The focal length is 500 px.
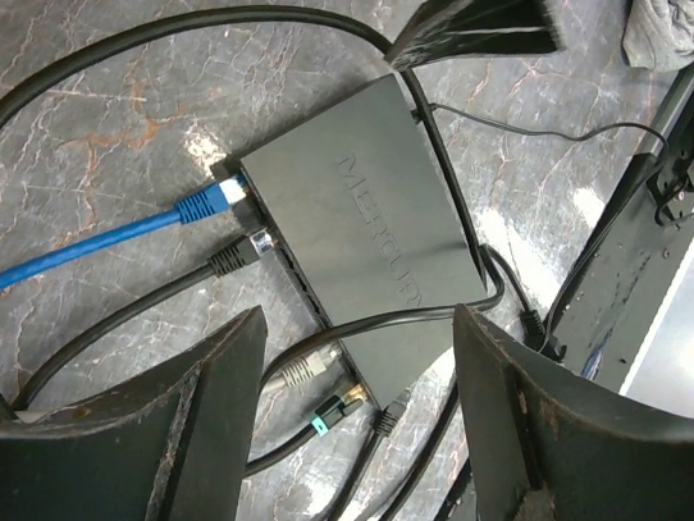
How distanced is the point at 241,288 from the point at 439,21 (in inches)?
6.19

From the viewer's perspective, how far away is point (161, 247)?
240mm

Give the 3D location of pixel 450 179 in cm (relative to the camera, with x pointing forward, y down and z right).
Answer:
(30.1, -4.9, 6.2)

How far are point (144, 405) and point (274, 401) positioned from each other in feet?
0.677

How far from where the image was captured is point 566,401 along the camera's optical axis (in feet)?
0.261

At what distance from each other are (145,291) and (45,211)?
5.4 centimetres

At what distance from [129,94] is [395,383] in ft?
0.659

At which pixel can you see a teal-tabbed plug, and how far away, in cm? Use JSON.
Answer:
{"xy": [332, 412], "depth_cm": 28.0}

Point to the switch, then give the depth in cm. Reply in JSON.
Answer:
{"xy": [368, 223], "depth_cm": 26.8}

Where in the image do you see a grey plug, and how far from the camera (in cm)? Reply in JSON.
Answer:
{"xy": [305, 368], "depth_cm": 26.9}

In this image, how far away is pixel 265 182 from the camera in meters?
0.236

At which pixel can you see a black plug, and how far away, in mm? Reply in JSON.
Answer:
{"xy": [245, 254], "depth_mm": 244}

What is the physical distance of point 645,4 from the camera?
0.388 meters

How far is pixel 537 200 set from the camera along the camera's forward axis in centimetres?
37.0

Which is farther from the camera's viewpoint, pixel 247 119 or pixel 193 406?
pixel 247 119

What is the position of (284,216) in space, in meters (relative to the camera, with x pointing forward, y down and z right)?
(0.243, -0.021, -0.030)

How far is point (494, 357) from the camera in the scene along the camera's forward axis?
10.4cm

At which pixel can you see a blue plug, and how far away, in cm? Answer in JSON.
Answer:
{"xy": [210, 201], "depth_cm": 23.2}

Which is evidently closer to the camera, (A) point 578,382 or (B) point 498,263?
(A) point 578,382

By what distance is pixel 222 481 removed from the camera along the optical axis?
10.6cm

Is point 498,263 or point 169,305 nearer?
point 169,305

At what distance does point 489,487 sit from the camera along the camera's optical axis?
0.107 meters
